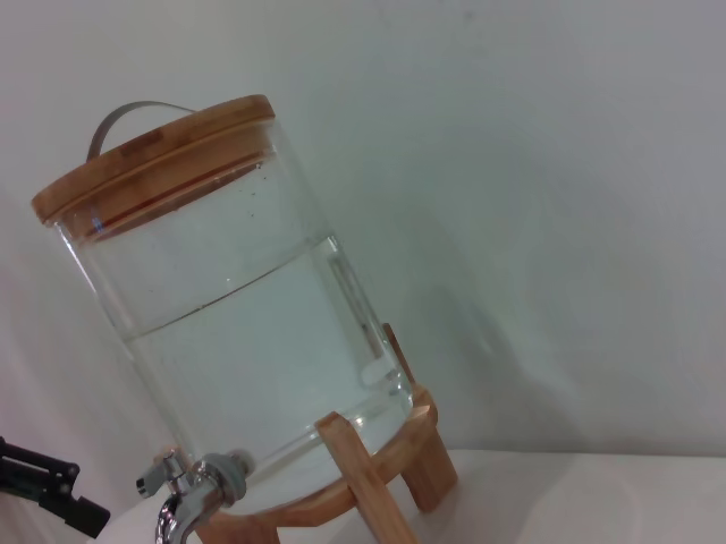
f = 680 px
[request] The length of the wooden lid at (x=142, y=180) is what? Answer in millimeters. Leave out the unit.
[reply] 144
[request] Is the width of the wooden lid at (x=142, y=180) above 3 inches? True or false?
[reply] False
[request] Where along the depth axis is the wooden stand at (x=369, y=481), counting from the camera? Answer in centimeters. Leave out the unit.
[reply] 36.7
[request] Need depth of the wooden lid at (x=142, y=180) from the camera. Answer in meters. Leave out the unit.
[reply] 0.361
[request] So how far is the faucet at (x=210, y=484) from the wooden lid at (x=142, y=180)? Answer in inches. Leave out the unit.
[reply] 6.9
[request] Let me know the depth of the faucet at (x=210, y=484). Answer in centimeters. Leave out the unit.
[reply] 39.5
